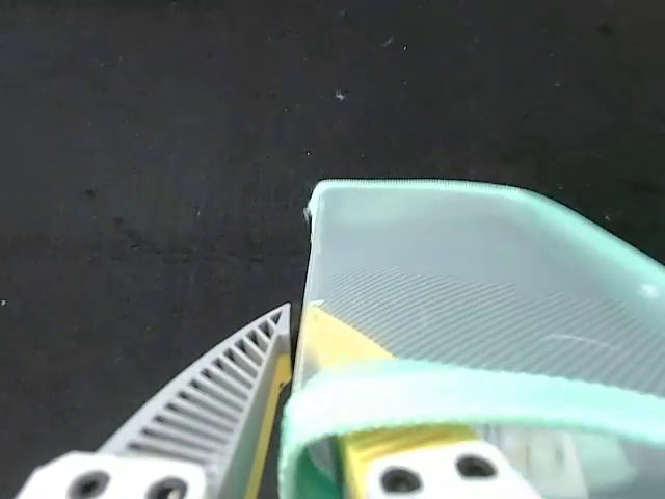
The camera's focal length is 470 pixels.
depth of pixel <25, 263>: 13 inches
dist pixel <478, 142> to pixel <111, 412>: 11 inches
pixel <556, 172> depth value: 11 inches
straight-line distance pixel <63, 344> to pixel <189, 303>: 3 inches
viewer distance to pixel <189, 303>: 12 inches
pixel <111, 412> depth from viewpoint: 11 inches
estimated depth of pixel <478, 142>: 12 inches
